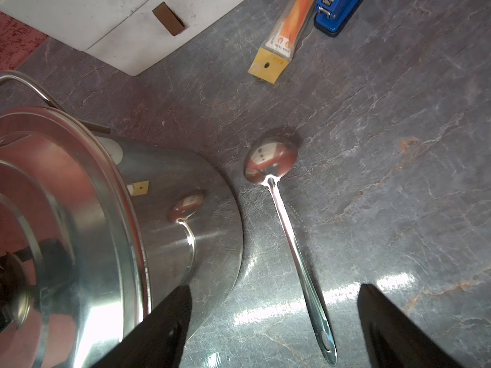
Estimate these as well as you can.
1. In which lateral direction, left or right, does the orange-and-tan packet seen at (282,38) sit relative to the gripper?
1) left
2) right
2
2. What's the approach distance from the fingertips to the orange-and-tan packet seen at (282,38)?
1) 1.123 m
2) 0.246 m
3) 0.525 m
2
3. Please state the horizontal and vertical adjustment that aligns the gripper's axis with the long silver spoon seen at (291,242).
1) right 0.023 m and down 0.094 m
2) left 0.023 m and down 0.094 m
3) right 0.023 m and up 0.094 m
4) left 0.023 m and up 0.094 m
1
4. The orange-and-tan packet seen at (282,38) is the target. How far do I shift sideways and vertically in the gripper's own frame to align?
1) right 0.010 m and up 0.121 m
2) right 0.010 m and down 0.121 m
1
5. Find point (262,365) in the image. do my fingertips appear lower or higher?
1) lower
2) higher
2
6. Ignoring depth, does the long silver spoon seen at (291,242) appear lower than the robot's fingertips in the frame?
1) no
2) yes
1
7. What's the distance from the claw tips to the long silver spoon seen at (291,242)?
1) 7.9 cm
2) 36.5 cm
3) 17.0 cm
3
